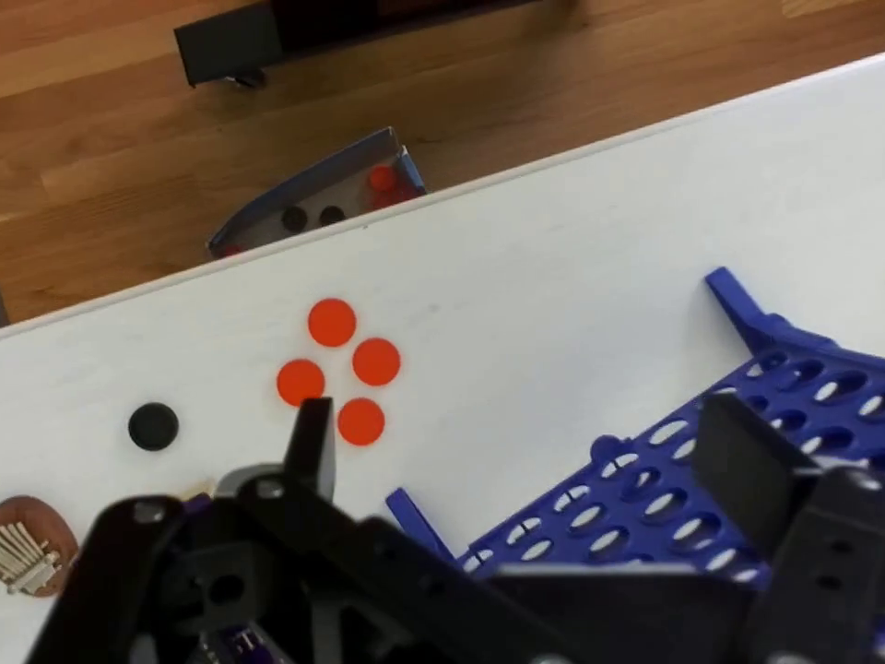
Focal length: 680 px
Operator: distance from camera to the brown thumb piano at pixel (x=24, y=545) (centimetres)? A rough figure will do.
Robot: 45 cm.
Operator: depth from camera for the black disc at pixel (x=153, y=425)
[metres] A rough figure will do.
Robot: 0.45 m.
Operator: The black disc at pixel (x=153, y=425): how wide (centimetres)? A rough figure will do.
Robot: 3 cm.
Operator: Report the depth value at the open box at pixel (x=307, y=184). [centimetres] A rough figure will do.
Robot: 83 cm.
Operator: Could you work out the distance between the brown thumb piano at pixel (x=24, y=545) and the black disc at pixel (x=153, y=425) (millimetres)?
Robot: 114 mm.
